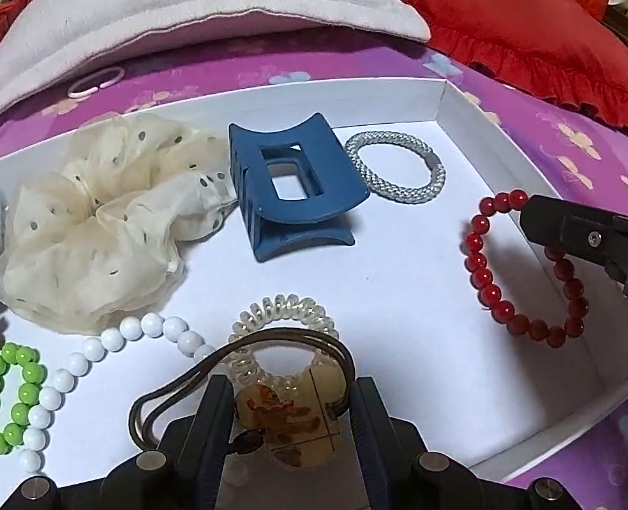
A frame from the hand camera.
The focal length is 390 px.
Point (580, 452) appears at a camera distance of 12.5 cm.
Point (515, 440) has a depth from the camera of 13.0 cm.
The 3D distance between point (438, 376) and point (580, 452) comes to 7.8 cm.
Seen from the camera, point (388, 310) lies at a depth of 16.2 cm.
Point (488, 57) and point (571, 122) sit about 9.8 cm from each other.
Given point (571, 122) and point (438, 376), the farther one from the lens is point (571, 122).
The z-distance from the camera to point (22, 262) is 13.0 cm.
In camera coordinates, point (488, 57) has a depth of 31.9 cm.
